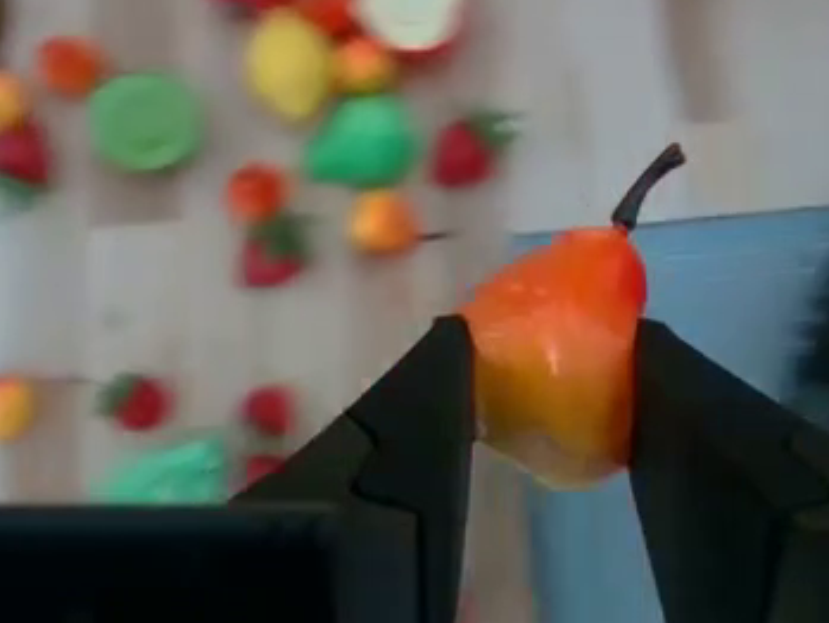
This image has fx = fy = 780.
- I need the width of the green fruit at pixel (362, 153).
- 2.1 inches
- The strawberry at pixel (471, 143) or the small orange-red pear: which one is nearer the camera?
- the small orange-red pear
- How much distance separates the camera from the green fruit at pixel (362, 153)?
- 15.2 inches
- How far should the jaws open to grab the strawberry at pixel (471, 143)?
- 1.3 inches
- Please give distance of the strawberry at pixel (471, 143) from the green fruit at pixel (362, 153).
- 2.2 inches
